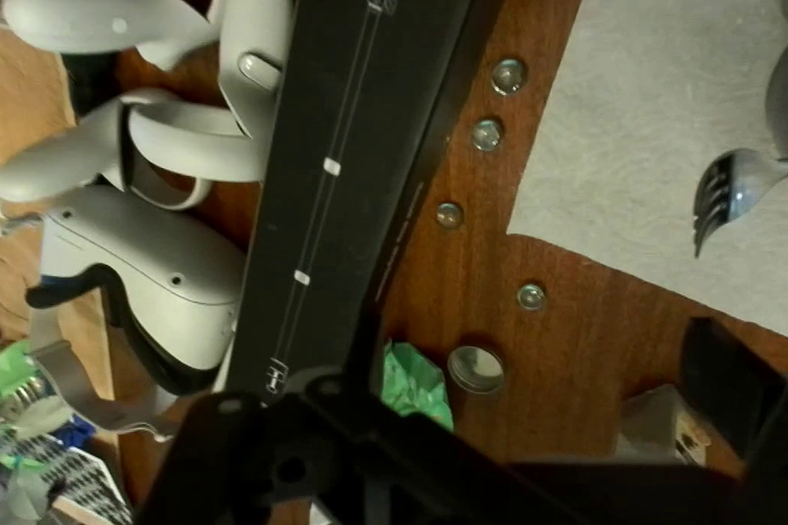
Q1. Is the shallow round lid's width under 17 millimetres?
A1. No.

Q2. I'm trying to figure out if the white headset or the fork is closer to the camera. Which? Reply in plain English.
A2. The fork is closer.

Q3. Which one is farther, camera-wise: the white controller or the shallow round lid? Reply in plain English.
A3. I'd go with the shallow round lid.

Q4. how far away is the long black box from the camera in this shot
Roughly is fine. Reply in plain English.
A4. I'd say 306 millimetres.

